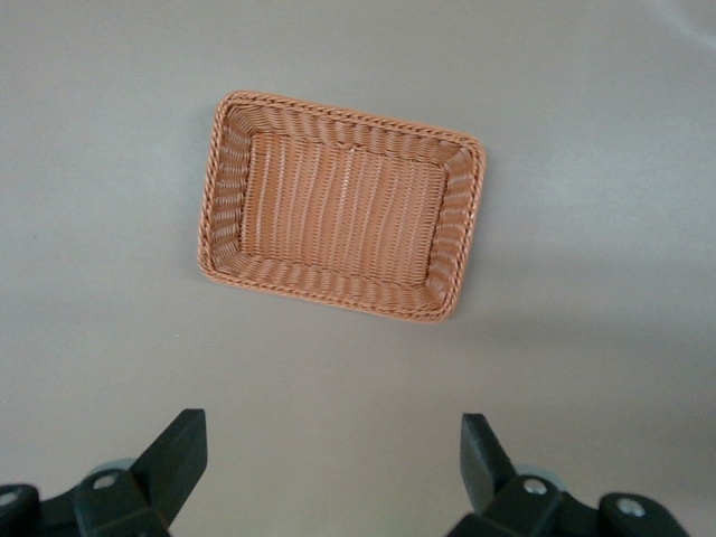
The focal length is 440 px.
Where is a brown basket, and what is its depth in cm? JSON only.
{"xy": [344, 207], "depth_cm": 60.9}
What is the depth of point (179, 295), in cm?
63.1
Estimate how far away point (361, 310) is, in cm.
57.3
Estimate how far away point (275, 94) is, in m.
0.588
